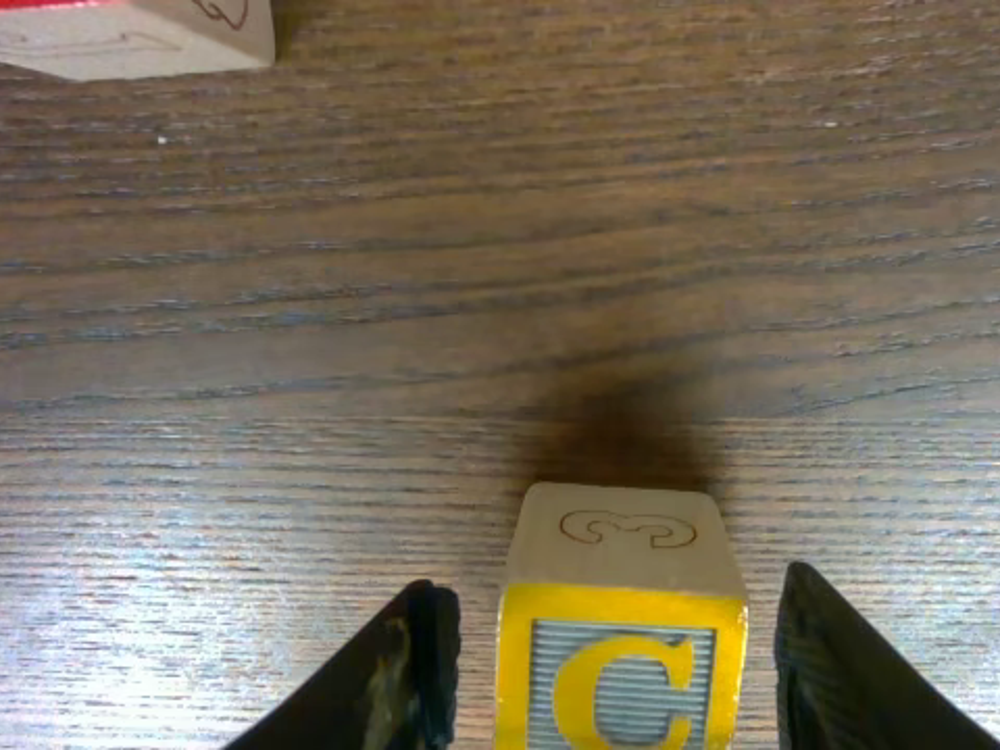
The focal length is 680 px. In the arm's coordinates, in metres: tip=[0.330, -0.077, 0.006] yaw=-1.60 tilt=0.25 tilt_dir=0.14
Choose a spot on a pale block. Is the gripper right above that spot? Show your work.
Pale block: at (621, 611)
Where the gripper would land: (585, 616)
Error right in the image ≈ 0.005 m
Error up in the image ≈ 0.009 m
Image right, in the arm's axes = (cos(yaw), sin(yaw)) = (cos(-1.60), sin(-1.60)) = (-0.029, -1.000)
Image up, in the arm's axes = (-sin(yaw), cos(yaw)) = (1.000, -0.029)
Move = error right × image right + error up × image up = 0.005 × (-0.029, -1.000) + 0.009 × (1.000, -0.029) = (0.009, -0.005) m
New position = tip + move = (0.330, -0.077) + (0.009, -0.005) = (0.339, -0.082) m
Length of the move = √(0.009² + (-0.005)²) = 0.010 m
Lined up (within 0.02 m)? 0.010 < 0.02, so yes
